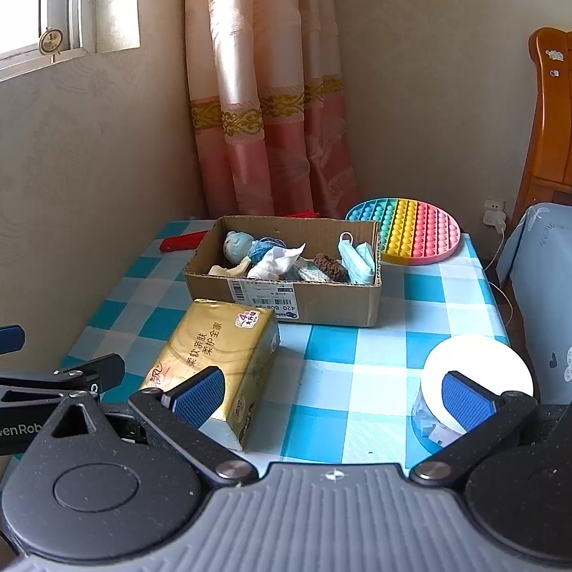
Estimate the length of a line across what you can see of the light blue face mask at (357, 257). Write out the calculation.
True size ~ 3.8 cm
Edge pixels: (342, 262), (373, 254)
Size in the image = sqrt((373 - 342)**2 + (262 - 254)**2) = 32 px
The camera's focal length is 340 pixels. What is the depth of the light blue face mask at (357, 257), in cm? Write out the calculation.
Depth = focal length * true size / size in the image = 340 * 3.8 / 32 = 40.4 cm
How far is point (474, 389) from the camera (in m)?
0.11
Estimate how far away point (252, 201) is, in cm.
63.3
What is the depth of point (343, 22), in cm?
81.8
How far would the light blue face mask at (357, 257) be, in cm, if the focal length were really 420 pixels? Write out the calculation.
Depth = focal length * true size / size in the image = 420 * 3.8 / 32 = 49.9 cm
